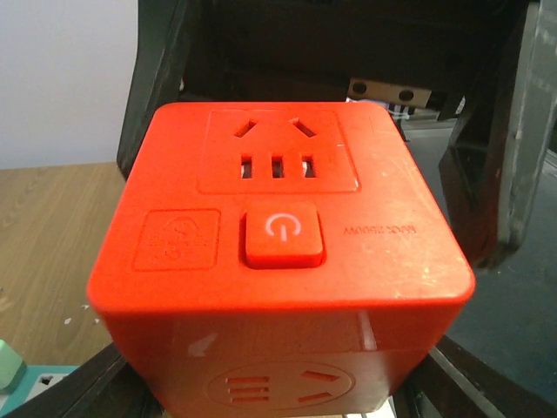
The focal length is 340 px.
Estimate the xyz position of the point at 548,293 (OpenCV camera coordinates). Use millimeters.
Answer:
(337, 100, 419)

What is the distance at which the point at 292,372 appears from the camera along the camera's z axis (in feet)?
0.208

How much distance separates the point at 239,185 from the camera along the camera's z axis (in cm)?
6.1

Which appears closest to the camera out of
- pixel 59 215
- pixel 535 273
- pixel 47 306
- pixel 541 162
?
pixel 541 162

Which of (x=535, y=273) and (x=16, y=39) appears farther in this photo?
(x=16, y=39)

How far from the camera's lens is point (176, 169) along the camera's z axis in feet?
0.211

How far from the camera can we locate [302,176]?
0.063 metres

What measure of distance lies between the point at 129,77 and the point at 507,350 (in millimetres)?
667

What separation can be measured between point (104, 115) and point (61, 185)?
148mm

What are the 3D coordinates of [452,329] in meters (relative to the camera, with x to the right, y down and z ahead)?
(0.196, 0.131, 0.378)

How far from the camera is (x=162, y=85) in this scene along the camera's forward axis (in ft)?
0.286

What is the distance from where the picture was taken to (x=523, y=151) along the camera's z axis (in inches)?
2.89

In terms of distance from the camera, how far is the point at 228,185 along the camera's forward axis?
0.061 metres

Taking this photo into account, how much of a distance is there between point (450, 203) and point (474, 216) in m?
0.021

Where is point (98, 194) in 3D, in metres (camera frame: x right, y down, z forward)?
(-0.291, -0.029, 0.554)

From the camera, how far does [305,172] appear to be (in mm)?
65

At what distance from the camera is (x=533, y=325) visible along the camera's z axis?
0.384m

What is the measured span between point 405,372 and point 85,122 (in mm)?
694

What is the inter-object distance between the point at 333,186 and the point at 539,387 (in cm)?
40.4

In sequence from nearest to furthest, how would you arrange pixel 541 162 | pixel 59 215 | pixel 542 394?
pixel 541 162
pixel 542 394
pixel 59 215

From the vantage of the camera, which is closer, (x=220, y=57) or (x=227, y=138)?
(x=227, y=138)

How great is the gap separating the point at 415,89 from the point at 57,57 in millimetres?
622

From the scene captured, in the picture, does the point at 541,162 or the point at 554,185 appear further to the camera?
the point at 554,185
